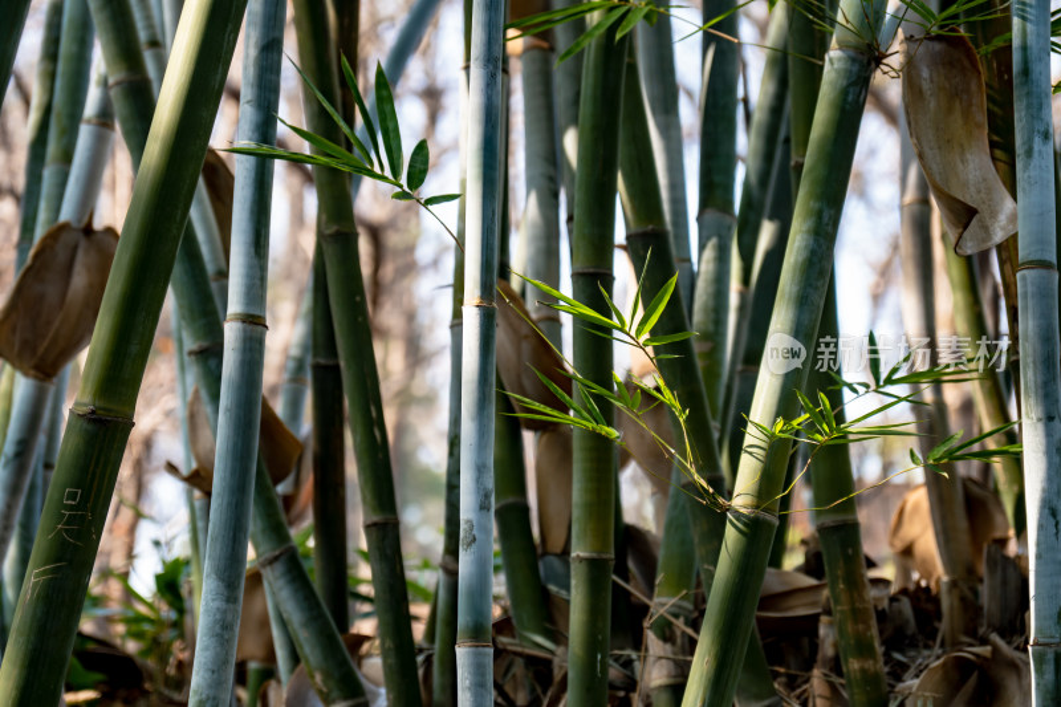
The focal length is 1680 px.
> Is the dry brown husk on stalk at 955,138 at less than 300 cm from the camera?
yep
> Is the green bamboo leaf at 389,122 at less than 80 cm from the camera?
nope
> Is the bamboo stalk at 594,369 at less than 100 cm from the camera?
nope
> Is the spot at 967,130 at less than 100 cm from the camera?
nope
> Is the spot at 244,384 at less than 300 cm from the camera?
yep
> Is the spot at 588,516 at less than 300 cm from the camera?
yep
